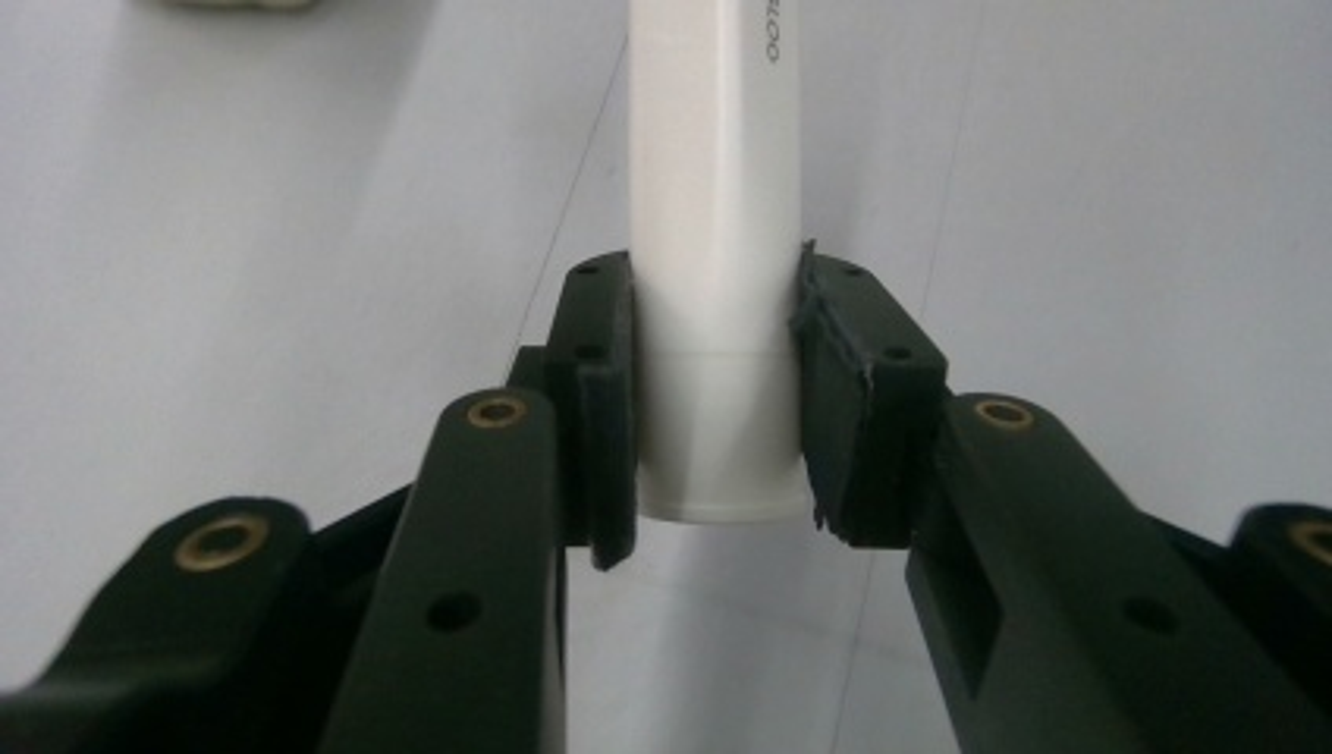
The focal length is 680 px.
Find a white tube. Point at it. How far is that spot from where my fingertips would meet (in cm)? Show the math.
Where the fingertips would meet: pixel (696, 347), depth: about 10.8 cm
White tube: pixel (714, 76), depth: about 9.1 cm
Forward = object depth - fingertip depth = 9.1 - 10.8 = -1.7 cm
Right of the fingertips: about 0.2 cm
Down from the fingertips: about -3.6 cm
Distance = sqrt(forward^2 + right^2 + down^2) = sqrt((-1.7)^2 + 0.2^2 + (-3.6)^2) = 4.0 cm
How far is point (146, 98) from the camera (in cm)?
19.7
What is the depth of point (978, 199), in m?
0.168
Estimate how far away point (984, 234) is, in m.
0.166
